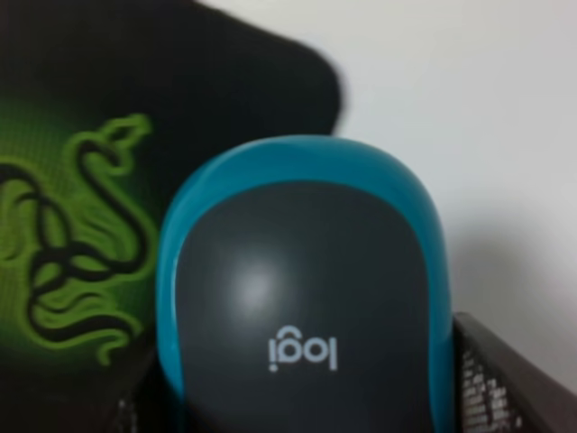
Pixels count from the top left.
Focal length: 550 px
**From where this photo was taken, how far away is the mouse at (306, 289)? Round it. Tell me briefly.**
The depth of the mouse at (306, 289) is 9 cm.

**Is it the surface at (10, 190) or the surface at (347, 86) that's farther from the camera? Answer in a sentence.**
Between the surface at (10, 190) and the surface at (347, 86), the more distant from the lens is the surface at (10, 190).

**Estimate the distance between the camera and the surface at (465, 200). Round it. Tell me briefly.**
The surface at (465, 200) is at a depth of 24 cm.

